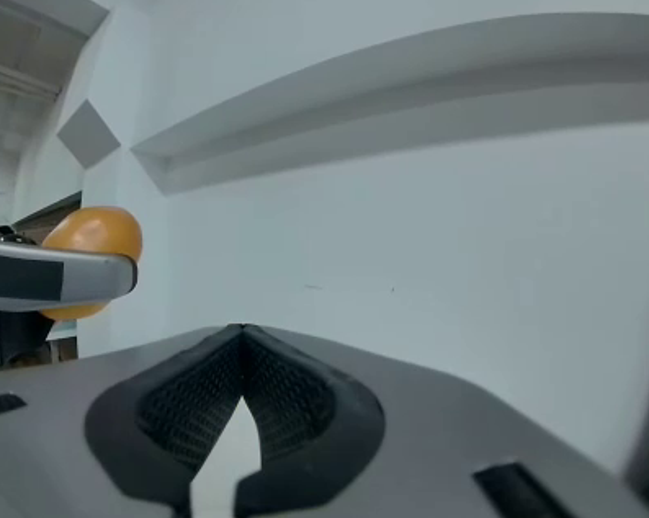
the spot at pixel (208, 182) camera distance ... 66.7 centimeters
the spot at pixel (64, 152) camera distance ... 98.8 centimeters
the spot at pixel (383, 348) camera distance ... 53.7 centimeters
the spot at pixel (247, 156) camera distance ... 61.5 centimeters
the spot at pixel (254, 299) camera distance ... 63.2 centimeters
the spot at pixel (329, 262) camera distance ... 56.3 centimeters
